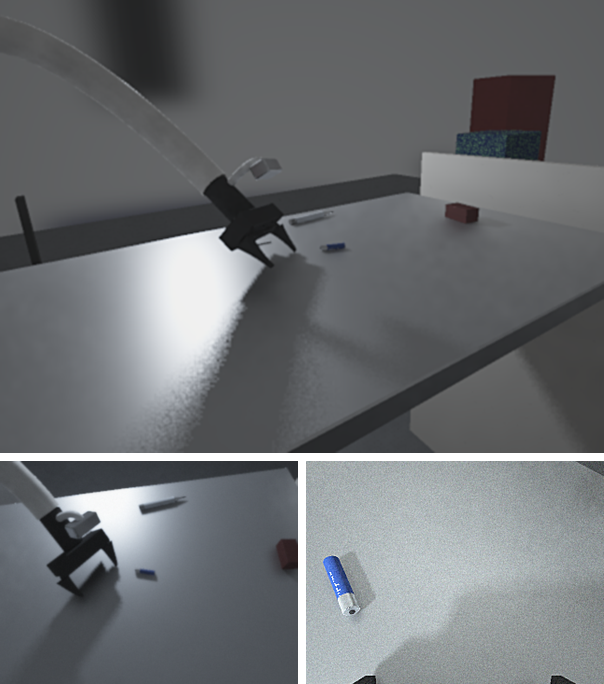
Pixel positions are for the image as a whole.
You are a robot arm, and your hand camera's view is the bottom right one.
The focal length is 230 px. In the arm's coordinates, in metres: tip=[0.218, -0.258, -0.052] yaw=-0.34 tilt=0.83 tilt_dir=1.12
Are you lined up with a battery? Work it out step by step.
Battery: at (341, 586)
Going straight down, the gripper lands at: (461, 682)
Error right in the image: about -0.078 m
Error up in the image: about 0.054 m
Image right, in the arm's axes = (cos(yaw), sin(yaw)) = (cos(-0.34), sin(-0.34)) = (0.943, -0.333)
Image up, in the arm's axes = (-sin(yaw), cos(yaw)) = (0.333, 0.943)
Move = error right * image right + error up * image up = -0.078 * (0.943, -0.333) + 0.054 * (0.333, 0.943) = (-0.056, 0.077) m
Target = tip + move = (0.218, -0.258) + (-0.056, 0.077) = (0.162, -0.181) m
Distance to move = sqrt((-0.056)^2 + 0.077^2) = 0.095 m
Lined up (within 0.02 m)? 0.095 >= 0.02, so no
